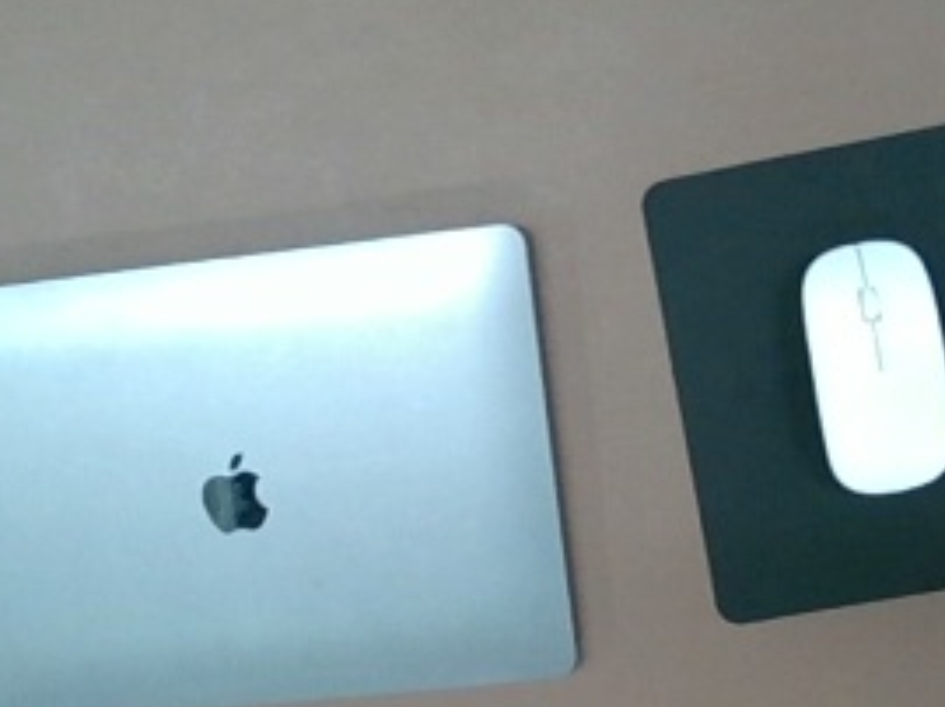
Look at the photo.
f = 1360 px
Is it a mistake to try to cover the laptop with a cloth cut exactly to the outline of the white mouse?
Yes.
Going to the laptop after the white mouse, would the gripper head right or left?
Left.
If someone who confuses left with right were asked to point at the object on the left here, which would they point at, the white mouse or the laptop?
The white mouse.
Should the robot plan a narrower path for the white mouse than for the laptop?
Yes.
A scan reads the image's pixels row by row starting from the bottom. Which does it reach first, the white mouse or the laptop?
The laptop.
